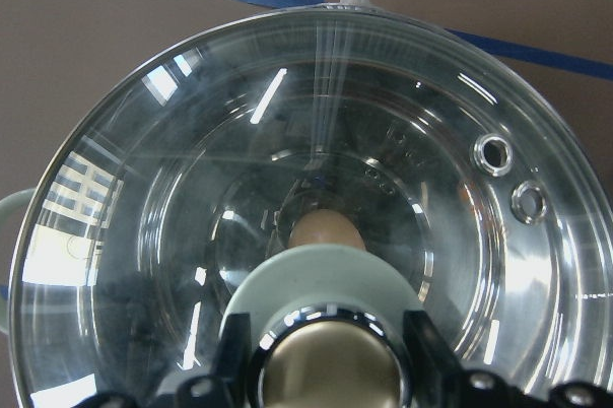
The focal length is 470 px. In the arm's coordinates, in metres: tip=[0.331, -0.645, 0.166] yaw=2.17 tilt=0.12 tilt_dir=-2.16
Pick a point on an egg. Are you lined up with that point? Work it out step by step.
Egg: pixel (324, 228)
Going straight down, the gripper lands at: (326, 337)
Gap right in the picture ≈ 0.002 m
Gap up in the picture ≈ 0.024 m
Picture right, in the arm's axes = (cos(yaw), sin(yaw)) = (cos(2.17), sin(2.17)) = (-0.564, 0.826)
Picture up, in the arm's axes = (-sin(yaw), cos(yaw)) = (-0.826, -0.564)
Move = gap right × picture right + gap up × picture up = 0.002 × (-0.564, 0.826) + 0.024 × (-0.826, -0.564) = (-0.021, -0.012) m
New position = tip + move = (0.331, -0.645) + (-0.021, -0.012) = (0.310, -0.657) m
Length of the move = √((-0.021)² + (-0.012)²) = 0.024 m
Lined up (within 0.02 m)? 0.024 ≥ 0.02, so no
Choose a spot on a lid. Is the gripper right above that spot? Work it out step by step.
Lid: pixel (196, 185)
Going straight down, the gripper lands at: (326, 337)
Gap right in the picture ≈ -0.068 m
Gap up in the picture ≈ 0.050 m
Picture right, in the arm's axes = (cos(yaw), sin(yaw)) = (cos(2.17), sin(2.17)) = (-0.564, 0.826)
Picture up, in the arm's axes = (-sin(yaw), cos(yaw)) = (-0.826, -0.564)
Move = gap right × picture right + gap up × picture up = -0.068 × (-0.564, 0.826) + 0.050 × (-0.826, -0.564) = (-0.003, -0.084) m
New position = tip + move = (0.331, -0.645) + (-0.003, -0.084) = (0.328, -0.729) m
Length of the move = √((-0.003)² + (-0.084)²) = 0.084 m
Lined up (within 0.02 m)? 0.084 ≥ 0.02, so no
